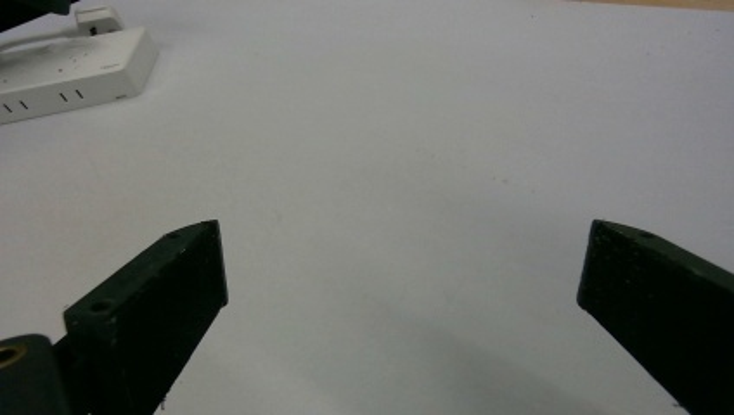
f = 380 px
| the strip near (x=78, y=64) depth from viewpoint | 305 mm |
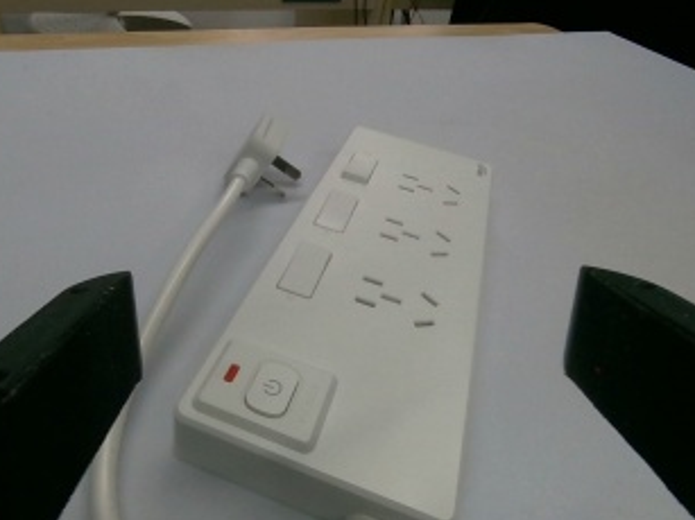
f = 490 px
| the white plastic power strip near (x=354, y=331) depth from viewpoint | 178 mm |
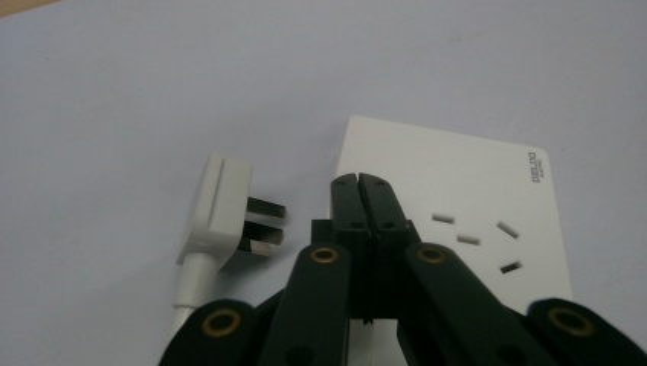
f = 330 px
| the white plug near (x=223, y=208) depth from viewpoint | 110 mm |
